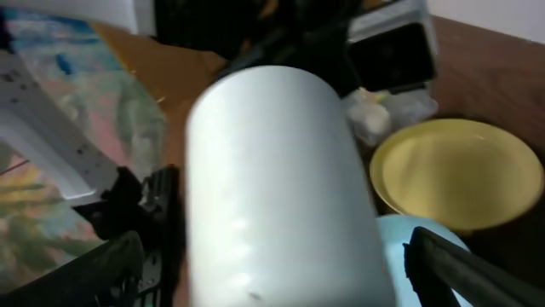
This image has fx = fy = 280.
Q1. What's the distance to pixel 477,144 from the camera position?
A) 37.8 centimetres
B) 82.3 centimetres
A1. A) 37.8 centimetres

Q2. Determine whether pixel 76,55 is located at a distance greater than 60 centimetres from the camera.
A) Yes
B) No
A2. A) Yes

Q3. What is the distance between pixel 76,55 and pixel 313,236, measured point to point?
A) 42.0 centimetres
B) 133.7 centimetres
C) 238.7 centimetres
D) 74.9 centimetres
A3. B) 133.7 centimetres

